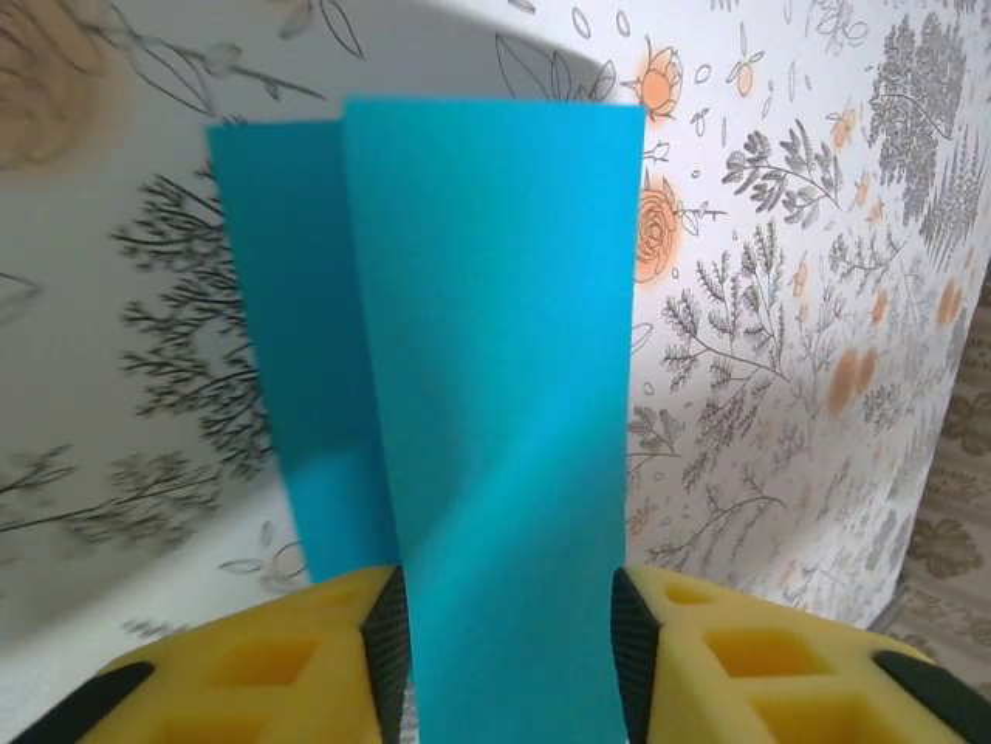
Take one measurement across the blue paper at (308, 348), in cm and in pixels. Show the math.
Actual span ≈ 1.9 cm
Endpoints: (255, 356), (364, 341)
Span in the image = √((364 − 255)² + (356 − 341)²) = 110 px
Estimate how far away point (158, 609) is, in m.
0.101
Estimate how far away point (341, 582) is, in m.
0.083
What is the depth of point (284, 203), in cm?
9.4
